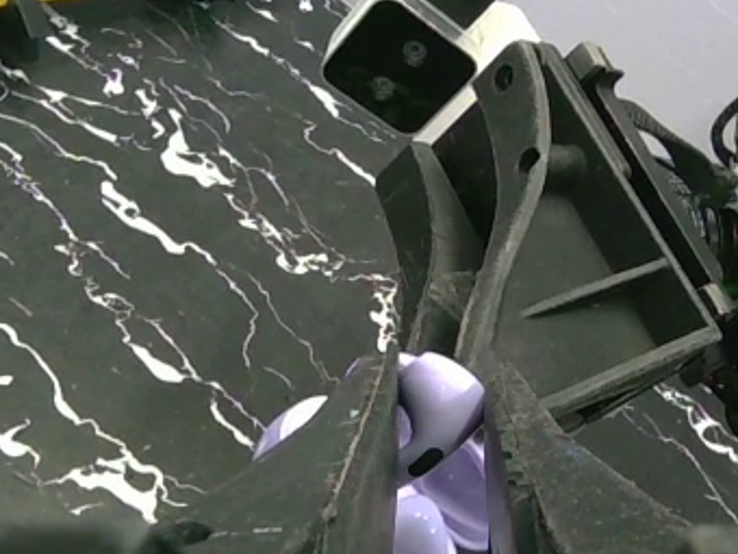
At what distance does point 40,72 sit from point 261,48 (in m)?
0.150

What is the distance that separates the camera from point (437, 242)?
0.796ft

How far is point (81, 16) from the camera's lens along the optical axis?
0.501m

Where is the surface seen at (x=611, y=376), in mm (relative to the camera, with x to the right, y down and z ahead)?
(55, 23, 189)

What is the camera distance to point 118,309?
39.0 cm

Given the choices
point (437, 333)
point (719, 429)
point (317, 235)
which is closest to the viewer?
point (437, 333)

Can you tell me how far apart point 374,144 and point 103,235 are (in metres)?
0.202

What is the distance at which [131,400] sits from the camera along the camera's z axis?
0.365 metres

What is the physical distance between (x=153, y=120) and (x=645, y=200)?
0.314m

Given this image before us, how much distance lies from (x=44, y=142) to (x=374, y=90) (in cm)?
21.1

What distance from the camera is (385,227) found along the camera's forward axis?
50.7cm

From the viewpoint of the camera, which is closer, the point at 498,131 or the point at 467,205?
the point at 498,131

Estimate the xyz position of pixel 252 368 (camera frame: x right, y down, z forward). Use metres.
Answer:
(-0.053, 0.042, 0.402)

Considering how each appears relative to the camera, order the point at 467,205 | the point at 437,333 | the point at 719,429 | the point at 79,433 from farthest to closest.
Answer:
the point at 719,429 → the point at 79,433 → the point at 467,205 → the point at 437,333

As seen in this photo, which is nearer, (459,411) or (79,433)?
(459,411)

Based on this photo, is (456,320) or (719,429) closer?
(456,320)

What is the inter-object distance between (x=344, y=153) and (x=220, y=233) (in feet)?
0.395

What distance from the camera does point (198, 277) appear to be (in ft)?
1.381

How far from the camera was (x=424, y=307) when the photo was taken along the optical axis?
222 millimetres

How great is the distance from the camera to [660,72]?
0.597m

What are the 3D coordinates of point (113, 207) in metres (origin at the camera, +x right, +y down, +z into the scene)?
(-0.123, -0.034, 0.425)

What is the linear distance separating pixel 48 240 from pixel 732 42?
0.450 meters

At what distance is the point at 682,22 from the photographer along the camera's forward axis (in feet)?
1.878
